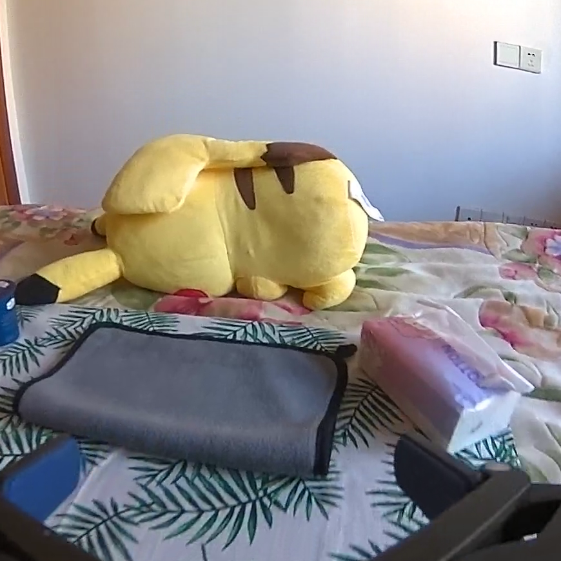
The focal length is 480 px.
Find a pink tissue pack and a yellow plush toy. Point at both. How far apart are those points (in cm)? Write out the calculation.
Pink tissue pack: pixel (432, 364), depth ≈ 39.8 cm
Yellow plush toy: pixel (199, 213), depth ≈ 64.2 cm
Gap in the image plane ≈ 29.5 cm
Depth gap = 64.2 - 39.8 = 24.4 cm
Distance = √(gap in the image plane² + depth gap²) = √(29.5² + 24.4²) = 38.3 cm
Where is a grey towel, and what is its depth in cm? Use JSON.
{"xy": [178, 396], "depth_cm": 44.5}
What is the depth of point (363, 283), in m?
0.708
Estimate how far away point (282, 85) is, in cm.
145.6
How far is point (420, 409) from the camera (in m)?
0.405
